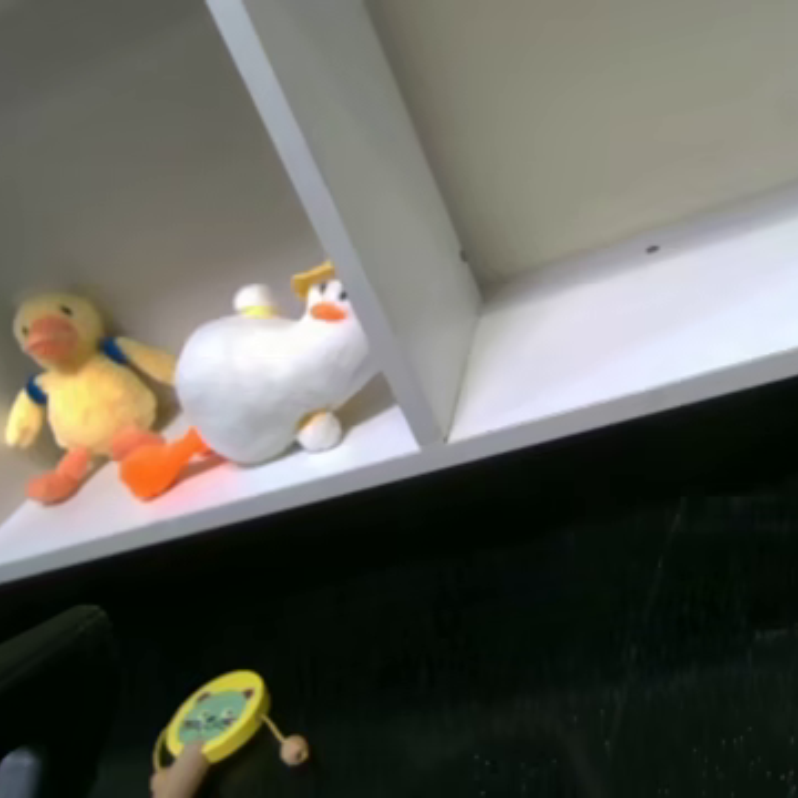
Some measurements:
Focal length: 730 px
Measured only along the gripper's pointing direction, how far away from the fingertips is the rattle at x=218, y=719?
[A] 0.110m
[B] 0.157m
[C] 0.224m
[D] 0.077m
[B] 0.157m

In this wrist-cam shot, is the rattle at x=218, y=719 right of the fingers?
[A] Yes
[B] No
[B] No

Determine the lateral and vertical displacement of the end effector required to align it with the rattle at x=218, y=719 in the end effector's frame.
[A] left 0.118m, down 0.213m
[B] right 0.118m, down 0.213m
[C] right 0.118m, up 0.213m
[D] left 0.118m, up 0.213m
[A] left 0.118m, down 0.213m

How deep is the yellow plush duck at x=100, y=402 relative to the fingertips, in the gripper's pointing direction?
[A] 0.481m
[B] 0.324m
[B] 0.324m

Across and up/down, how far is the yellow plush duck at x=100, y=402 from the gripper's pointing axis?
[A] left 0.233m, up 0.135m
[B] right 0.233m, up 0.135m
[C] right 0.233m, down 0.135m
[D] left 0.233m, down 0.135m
[D] left 0.233m, down 0.135m

